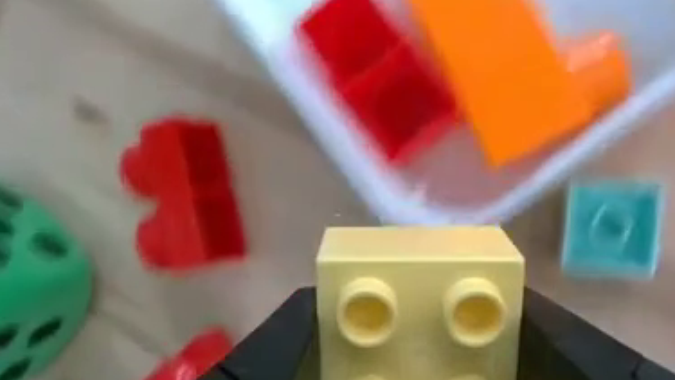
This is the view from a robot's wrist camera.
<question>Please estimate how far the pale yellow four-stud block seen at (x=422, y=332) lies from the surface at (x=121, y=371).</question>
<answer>approximately 9.1 inches</answer>
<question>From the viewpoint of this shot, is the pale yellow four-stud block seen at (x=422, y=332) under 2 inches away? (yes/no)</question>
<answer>no</answer>
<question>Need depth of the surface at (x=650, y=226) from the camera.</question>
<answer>approximately 8.0 inches</answer>
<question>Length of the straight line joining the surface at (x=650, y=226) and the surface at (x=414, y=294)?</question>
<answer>approximately 6.0 inches</answer>
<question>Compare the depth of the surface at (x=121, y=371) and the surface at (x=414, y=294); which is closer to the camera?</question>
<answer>the surface at (x=414, y=294)</answer>
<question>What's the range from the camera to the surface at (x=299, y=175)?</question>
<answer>approximately 10.2 inches</answer>
